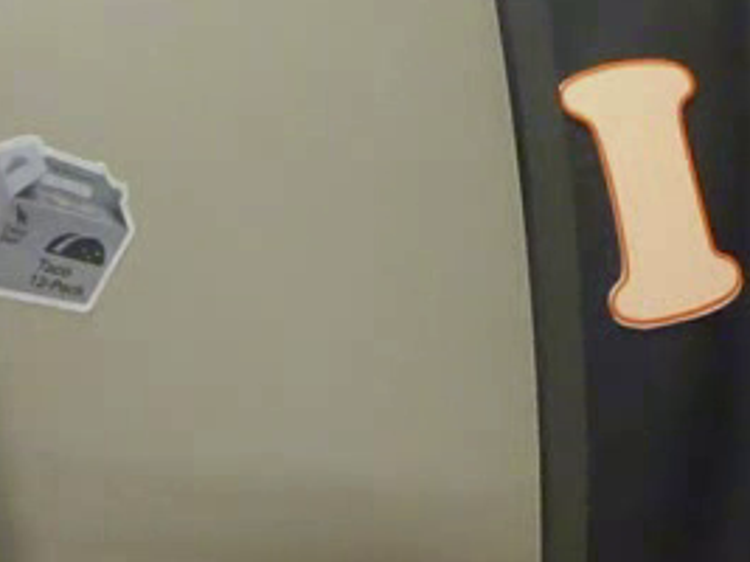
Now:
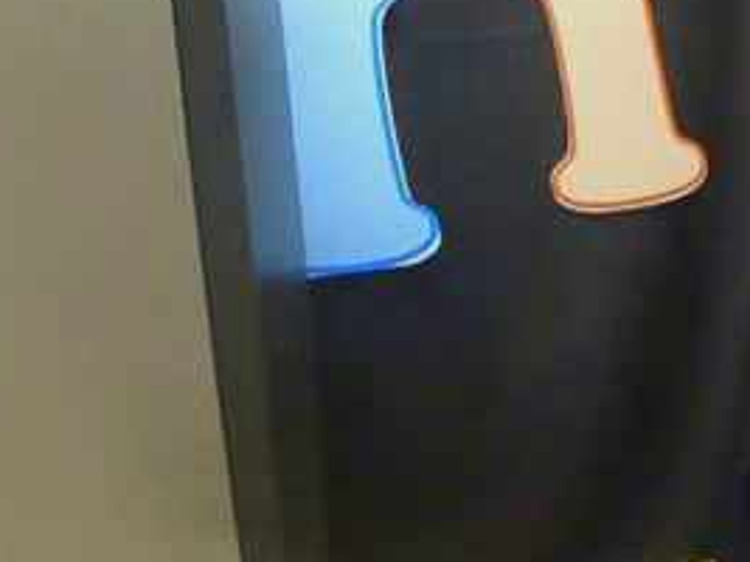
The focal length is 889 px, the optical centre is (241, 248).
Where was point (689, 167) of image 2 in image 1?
[728, 279]
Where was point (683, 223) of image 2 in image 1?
[718, 326]
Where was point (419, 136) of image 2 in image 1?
hidden
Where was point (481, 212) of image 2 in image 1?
hidden
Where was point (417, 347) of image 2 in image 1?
hidden
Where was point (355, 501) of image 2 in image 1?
out of view
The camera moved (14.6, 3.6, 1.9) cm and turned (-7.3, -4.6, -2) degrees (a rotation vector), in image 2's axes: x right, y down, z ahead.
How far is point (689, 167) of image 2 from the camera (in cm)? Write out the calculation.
In image 1: (728, 279)
Lens distortion: too large to triangulate
Depth by eye: about 80.7 cm
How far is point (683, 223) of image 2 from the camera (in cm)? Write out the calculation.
In image 1: (718, 326)
Lens distortion: too large to triangulate
Depth by eye: about 81.3 cm
